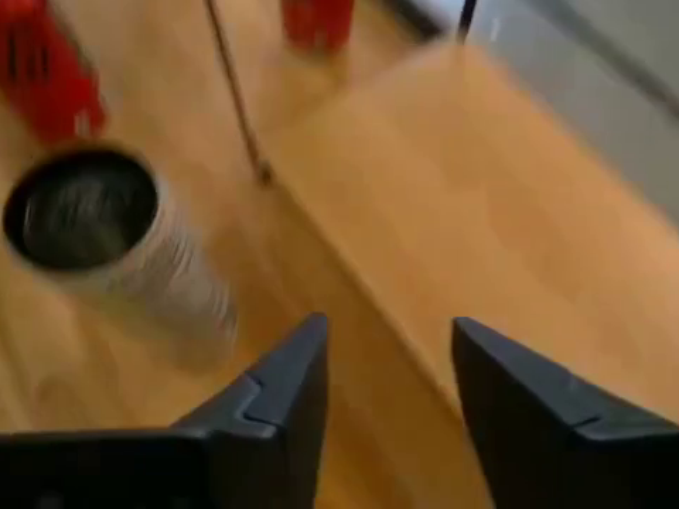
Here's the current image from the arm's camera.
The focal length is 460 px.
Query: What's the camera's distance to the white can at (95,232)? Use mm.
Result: It's about 167mm away.
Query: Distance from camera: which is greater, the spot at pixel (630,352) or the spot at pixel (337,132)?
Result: The spot at pixel (337,132).
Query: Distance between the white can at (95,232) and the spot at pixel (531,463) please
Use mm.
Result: I'd say 157mm.
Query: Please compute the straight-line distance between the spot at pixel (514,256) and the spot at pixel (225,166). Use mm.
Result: The distance is about 224mm.
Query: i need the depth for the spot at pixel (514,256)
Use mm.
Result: Somewhere near 289mm.
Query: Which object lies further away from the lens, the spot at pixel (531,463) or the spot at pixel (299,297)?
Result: The spot at pixel (299,297) is the farther one.
